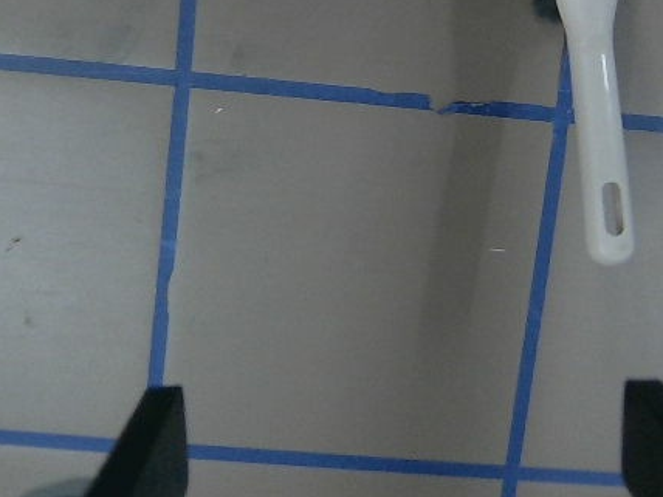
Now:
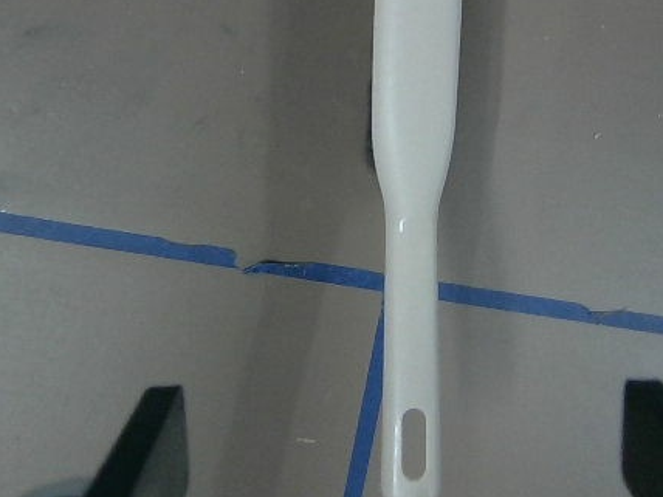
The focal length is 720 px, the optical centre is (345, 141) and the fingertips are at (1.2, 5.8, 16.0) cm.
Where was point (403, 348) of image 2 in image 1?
[596, 139]
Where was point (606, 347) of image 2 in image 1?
out of view
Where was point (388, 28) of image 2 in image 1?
out of view
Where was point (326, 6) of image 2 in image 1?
out of view
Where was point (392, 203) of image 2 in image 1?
[574, 28]
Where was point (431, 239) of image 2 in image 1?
[610, 52]
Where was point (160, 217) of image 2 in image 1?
[368, 72]
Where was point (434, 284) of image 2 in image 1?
[615, 87]
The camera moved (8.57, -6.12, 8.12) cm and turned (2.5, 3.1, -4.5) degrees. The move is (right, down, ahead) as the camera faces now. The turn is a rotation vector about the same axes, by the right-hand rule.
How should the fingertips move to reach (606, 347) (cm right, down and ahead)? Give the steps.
In image 1: out of view, so can't triangulate
Depth by eye ≈ 38.8 cm
Right of the camera = (x - centre x) * depth / focal length = (606 - 345) * 38.8 / 720 = 14.1 cm
Down from the camera = (y - centre y) * depth / focal length = (347 - 141) * 38.8 / 720 = 11.1 cm
From the fingertips = (right, down, depth) - fingertips = (14.1, 11.1, 38.8) - (1.2, 5.8, 16.0) = (12.9, 5.3, 22.8) cm
Between the fingers? no
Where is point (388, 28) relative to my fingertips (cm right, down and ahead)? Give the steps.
In image 1: out of view, so can't triangulate
Depth by eye ≈ 31.6 cm
Right of the camera = (x - centre x) * depth / focal length = (388 - 345) * 31.6 / 720 = 1.9 cm
Down from the camera = (y - centre y) * depth / focal length = (28 - 141) * 31.6 / 720 = -5.0 cm
From the fingertips = (right, down, depth) - fingertips = (1.9, -5.0, 31.6) - (1.2, 5.8, 16.0) = (0.7, -10.8, 15.6) cm
Between the fingers? no
